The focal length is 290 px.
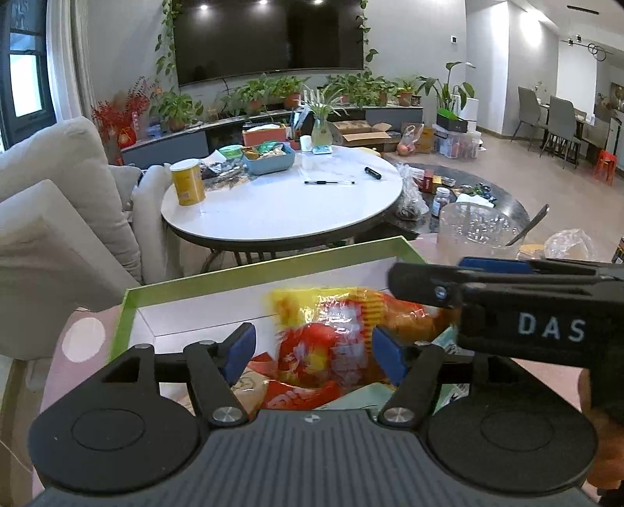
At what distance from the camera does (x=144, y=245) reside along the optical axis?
607mm

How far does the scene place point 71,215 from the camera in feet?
1.017

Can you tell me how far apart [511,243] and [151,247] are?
0.702m

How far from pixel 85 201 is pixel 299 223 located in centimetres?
44.9

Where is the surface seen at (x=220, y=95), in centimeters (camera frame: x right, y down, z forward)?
(-74.2, -133.3, 201.3)

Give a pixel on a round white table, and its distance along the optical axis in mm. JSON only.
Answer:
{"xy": [281, 203], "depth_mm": 746}

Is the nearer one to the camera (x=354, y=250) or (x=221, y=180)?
(x=354, y=250)

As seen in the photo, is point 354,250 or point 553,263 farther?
point 354,250

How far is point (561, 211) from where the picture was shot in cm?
173.3

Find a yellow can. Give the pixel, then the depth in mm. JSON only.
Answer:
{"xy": [188, 187], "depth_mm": 760}

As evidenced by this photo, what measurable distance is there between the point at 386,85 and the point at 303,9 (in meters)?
1.009

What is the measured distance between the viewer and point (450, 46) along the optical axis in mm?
2295

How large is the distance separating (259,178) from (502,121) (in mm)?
3943

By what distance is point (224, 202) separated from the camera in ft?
2.548

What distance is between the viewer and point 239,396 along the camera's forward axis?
0.494 feet

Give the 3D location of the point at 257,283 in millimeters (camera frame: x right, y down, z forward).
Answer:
(-51, 22, 268)

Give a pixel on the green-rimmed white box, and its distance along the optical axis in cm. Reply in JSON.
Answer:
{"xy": [250, 269], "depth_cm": 25.9}

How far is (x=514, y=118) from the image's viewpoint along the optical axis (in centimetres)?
311.6

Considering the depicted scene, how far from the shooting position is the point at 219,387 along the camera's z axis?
71mm

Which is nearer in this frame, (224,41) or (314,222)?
(314,222)
